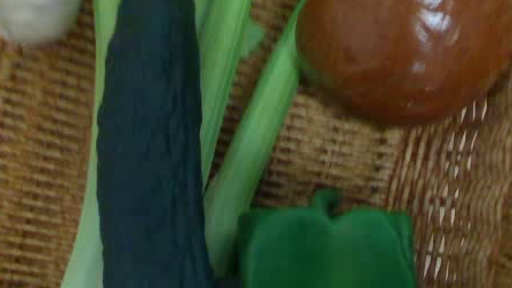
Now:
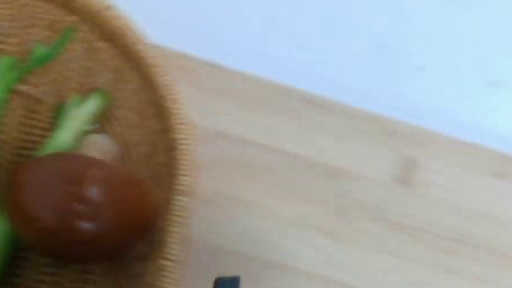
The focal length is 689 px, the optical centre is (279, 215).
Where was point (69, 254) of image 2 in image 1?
[391, 115]
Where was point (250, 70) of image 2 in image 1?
out of view
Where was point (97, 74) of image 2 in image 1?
out of view
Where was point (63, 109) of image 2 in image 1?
out of view
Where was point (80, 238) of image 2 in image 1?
[417, 91]
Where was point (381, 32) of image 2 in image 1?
out of view
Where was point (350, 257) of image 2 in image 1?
out of view
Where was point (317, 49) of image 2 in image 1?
out of view
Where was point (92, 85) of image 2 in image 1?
out of view
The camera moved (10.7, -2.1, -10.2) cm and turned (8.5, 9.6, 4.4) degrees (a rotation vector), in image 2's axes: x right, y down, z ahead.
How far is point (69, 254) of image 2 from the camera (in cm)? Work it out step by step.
In image 1: (391, 115)
Lens distortion: small
Without the rotation = (391, 115) rotated by (-8.5, -9.6, -4.4) degrees = (270, 215)
Shift in x = 270 − 69 = 201 px
Pixels from centre = 270 − 279 = -9 px
Depth = (focal length × move right − pixels from centre × move ahead) / shift = (689 × 10.7 − (-9) × (-10.2)) / 201 = (7372.3 − 91.8) / 201 = 7280.5 / 201 = 36.2 cm
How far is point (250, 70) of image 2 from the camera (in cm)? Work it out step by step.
In image 1: out of view, so can't triangulate
Estimated depth ≈ 47.1 cm
